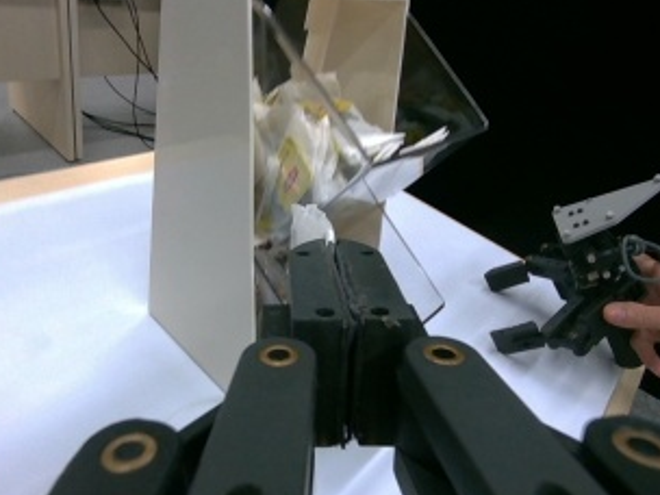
If I'm looking through this camera, how far away is pixel (142,61) in centimetres?
=> 169.3cm from the camera.
how far away is pixel (602,292) from the camera in this shot
Give it in centimetres.
=> It's about 40.3cm away.
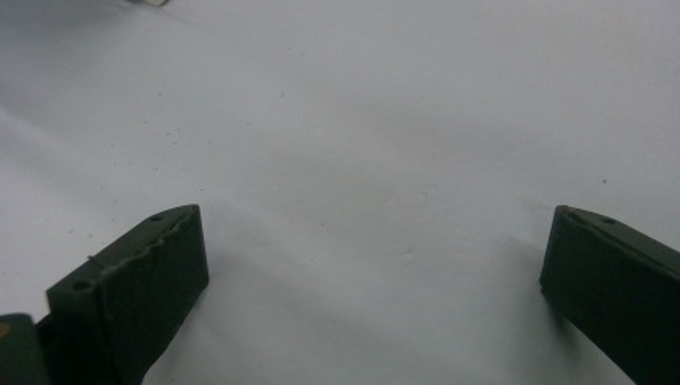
If I'm looking through this camera, how far away is pixel (271,251) in centimetres?
=> 10.9cm from the camera.
how far away is pixel (674,207) from the camera in this shot
Give it in centimetres.
=> It's about 11.4cm away.
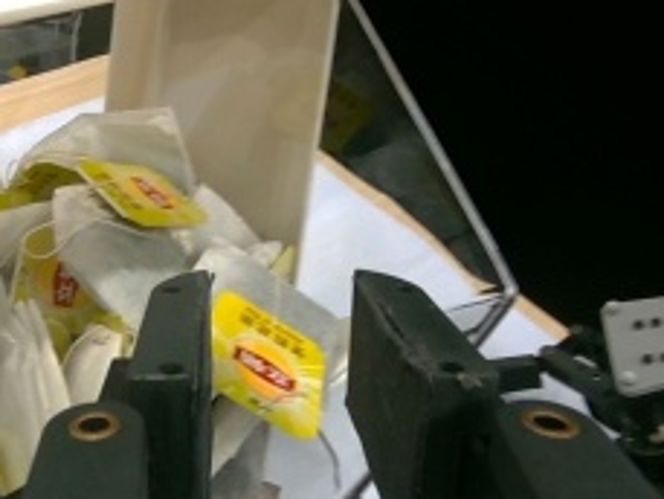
If I'm looking through this camera, how far away is pixel (546,419) in centimetres?
=> 7.3cm from the camera.
how far away is pixel (152,123) from the camera in this shot
Give it in centimetres.
=> It's about 17.6cm away.
